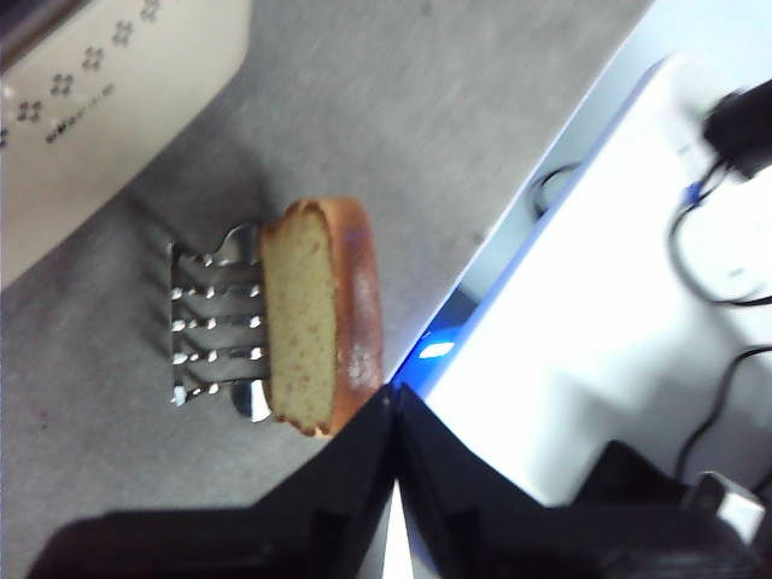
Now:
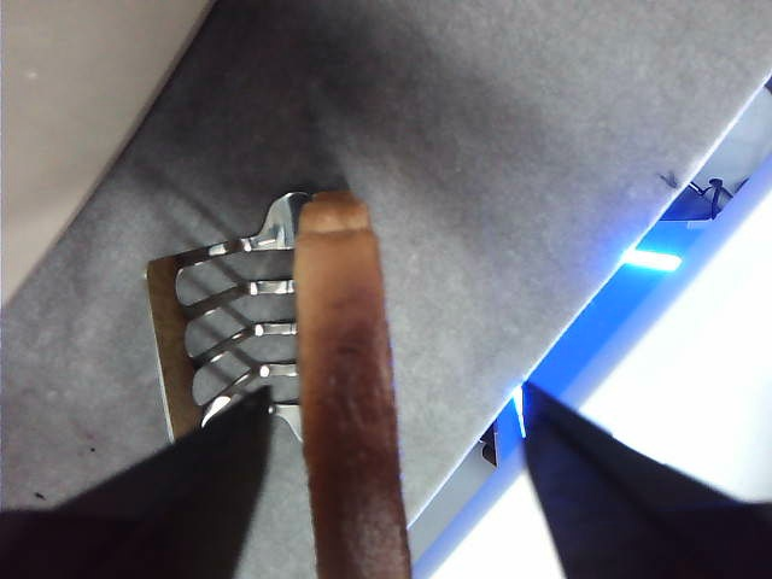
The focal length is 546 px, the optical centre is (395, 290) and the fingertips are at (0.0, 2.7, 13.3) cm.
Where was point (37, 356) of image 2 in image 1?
[7, 342]
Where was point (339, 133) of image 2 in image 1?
[281, 190]
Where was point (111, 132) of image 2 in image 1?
[134, 165]
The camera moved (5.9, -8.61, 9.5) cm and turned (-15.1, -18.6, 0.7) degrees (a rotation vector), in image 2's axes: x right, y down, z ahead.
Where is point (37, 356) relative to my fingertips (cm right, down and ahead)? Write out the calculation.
In image 1: (7, 342)
Lens distortion: small
Corrected for the turn = (7, 342) rotated by (15.1, 18.6, -0.7) degrees = (228, 202)
Disparity in x = 228 - 37 = 191 px
Pixels from centre = 228 - 395 = -167 px
Depth = (focal length * move right - pixels from centre * move ahead) / disparity = (546 * 5.9 - (-167) * 9.5) / 191 = (3221.4 - (-1586.5)) / 191 = 4807.9 / 191 = 25.2 cm
Right of the camera: about -16.3 cm
Down from the camera: about 3.0 cm
Offset = (right, down, depth) - fingertips = (-16.3, 3.0, 25.2) - (0.0, 2.7, 13.3) = (-16.3, 0.3, 11.9) cm
Between the fingers? no
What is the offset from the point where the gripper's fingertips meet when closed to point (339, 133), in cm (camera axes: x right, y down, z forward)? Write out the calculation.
In image 1: (281, 190)
Lens distortion: small
Corrected for the turn = (281, 190) rotated by (15.1, 18.6, -0.7) degrees = (457, 32)
Disparity in x = 457 - 339 = 118 px
Pixels from centre = 457 - 395 = 62 px
Depth = (focal length * move right - pixels from centre * move ahead) / disparity = (546 * 5.9 - 62 * 9.5) / 118 = (3221.4 - 589) / 118 = 2632.4 / 118 = 22.3 cm
Right of the camera = (x - centre x) * depth / focal length = (339 - 395) * 22.3 / 546 = -2.3 cm
Down from the camera = (y - centre y) * depth / focal length = (133 - 290) * 22.3 / 546 = -6.4 cm
Offset = (right, down, depth) - fingertips = (-2.3, -6.4, 22.3) - (0.0, 2.7, 13.3) = (-2.3, -9.1, 9.0) cm
Between the fingers? no
